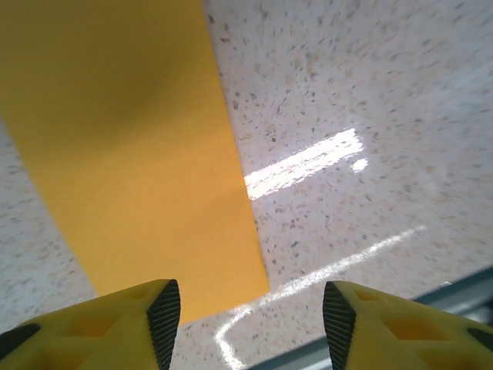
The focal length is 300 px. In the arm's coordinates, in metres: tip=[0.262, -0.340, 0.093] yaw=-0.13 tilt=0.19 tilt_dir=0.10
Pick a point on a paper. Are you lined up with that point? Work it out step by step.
Paper: pixel (113, 108)
Where the gripper would land: (224, 185)
Error right in the image ≈ -0.051 m
Error up in the image ≈ 0.044 m
Image right, in the arm's axes = (cos(yaw), sin(yaw)) = (cos(-0.13), sin(-0.13)) = (0.992, -0.130)
Image up, in the arm's axes = (-sin(yaw), cos(yaw)) = (0.130, 0.992)
Move = error right * image right + error up * image up = -0.051 * (0.992, -0.130) + 0.044 * (0.130, 0.992) = (-0.045, 0.050) m
Target = tip + move = (0.262, -0.340) + (-0.045, 0.050) = (0.217, -0.290) m
Length of the move = sqrt((-0.045)^2 + 0.050^2) = 0.067 m
Lined up (within 0.02 m)? 0.067 >= 0.02, so no
